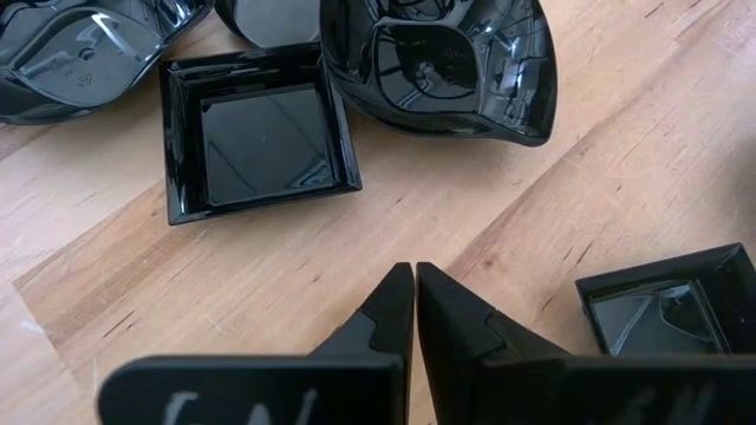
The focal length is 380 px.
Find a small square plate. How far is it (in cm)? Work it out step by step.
Location: (261, 152)
Edges: (166, 144), (343, 110)
Span in pixels = √((343 - 166)² + (144 - 110)²) = 180 px
Physical span ≈ 6.3 cm
Depth = focal length · physical span / span in pixels = 380 · 6.3 / 180 = 13.3 cm
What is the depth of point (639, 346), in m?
0.130
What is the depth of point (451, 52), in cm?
15.9
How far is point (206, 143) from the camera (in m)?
0.143
